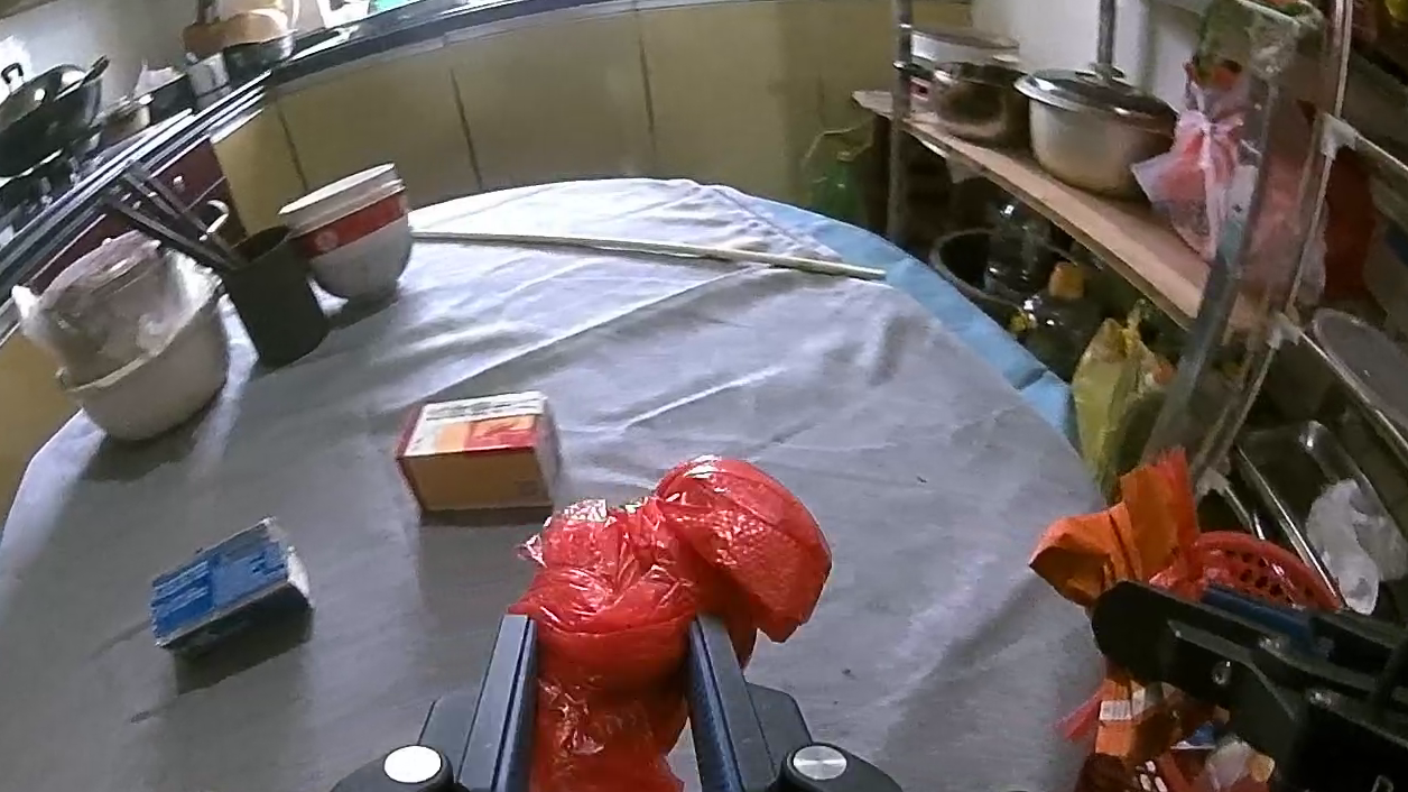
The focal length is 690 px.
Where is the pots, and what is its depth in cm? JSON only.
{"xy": [1094, 127], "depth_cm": 59.7}
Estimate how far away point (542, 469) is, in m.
0.371
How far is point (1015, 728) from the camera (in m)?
0.245
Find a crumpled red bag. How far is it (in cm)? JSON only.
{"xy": [663, 587], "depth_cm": 12.2}
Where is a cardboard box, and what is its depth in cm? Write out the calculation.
Pixel: (480, 454)
Endpoints: (472, 398), (481, 513)
Size in pixels = √((481 − 472)² + (513 − 398)²) = 115 px
Physical size ≈ 6.6 cm
Distance = focal length × physical size ÷ size in pixels = 690 × 6.6 ÷ 115 = 39.6 cm
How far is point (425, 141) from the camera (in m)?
1.456
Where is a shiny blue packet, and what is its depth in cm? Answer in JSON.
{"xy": [231, 587], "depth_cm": 32.6}
